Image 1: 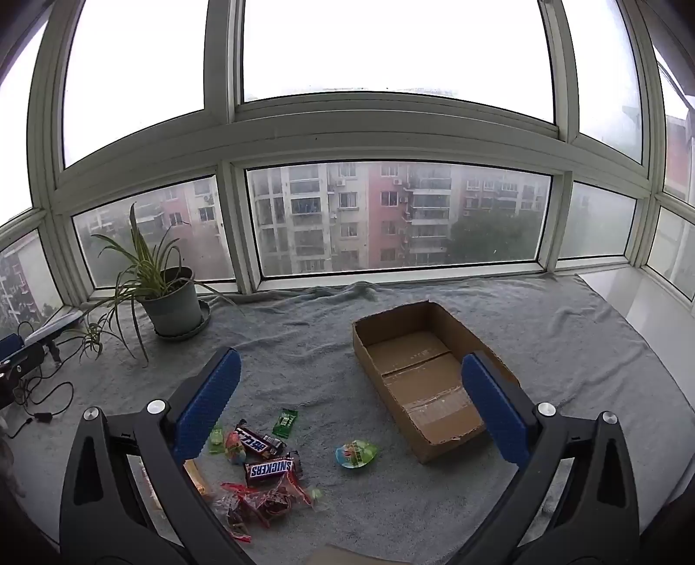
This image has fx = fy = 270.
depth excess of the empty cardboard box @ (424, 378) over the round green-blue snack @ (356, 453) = 12 cm
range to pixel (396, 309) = 48 cm
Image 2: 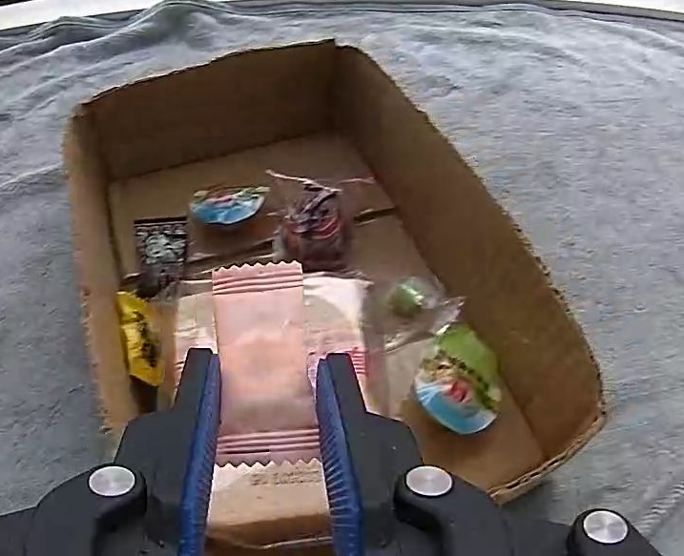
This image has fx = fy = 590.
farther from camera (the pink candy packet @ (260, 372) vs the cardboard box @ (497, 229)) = the cardboard box
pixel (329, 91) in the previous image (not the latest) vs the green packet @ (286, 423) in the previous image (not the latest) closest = the green packet @ (286, 423) in the previous image (not the latest)
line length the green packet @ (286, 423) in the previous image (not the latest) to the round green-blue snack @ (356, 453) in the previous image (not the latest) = 11 cm
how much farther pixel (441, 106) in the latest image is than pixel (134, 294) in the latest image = 12 cm
